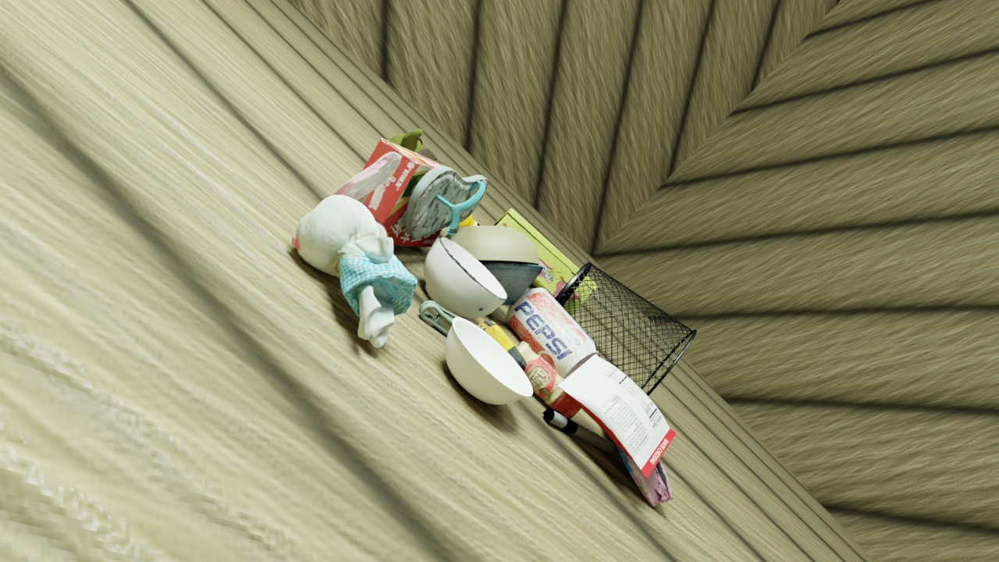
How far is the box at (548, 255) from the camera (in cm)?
135.4
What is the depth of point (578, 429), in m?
0.872
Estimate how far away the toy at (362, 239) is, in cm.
66.0
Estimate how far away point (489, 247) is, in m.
1.002
